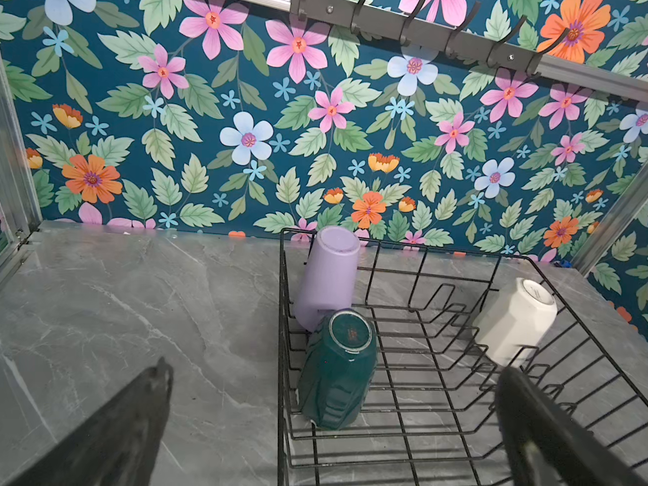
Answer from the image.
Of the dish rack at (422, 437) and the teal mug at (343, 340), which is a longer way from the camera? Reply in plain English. Of the dish rack at (422, 437) and the teal mug at (343, 340), the more distant from the viewpoint is the dish rack.
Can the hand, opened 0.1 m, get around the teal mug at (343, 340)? Yes
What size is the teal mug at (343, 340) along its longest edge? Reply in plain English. The overall length of the teal mug at (343, 340) works out to 0.13 m.
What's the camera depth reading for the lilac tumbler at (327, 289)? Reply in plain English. In camera coordinates, the lilac tumbler at (327, 289) has a depth of 0.44 m.
